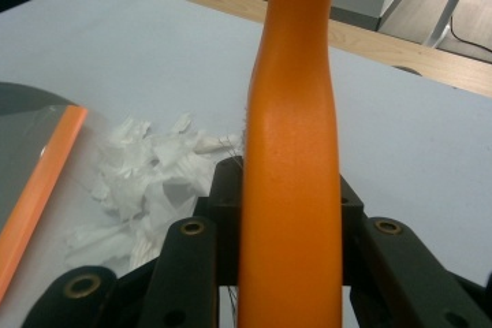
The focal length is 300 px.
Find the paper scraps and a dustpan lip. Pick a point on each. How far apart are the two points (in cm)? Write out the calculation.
Paper scraps: pixel (151, 185), depth: about 20.0 cm
Dustpan lip: pixel (29, 205), depth: about 21.2 cm
Gap in the image plane: about 9.3 cm
Depth gap = 21.2 - 20.0 = 1.2 cm
Straight-line distance = sqrt(gap in the image plane^2 + depth gap^2) = sqrt(9.3^2 + 1.2^2) = 9.4 cm
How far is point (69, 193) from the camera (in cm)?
24.2
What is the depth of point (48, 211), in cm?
23.2
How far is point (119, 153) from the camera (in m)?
0.231
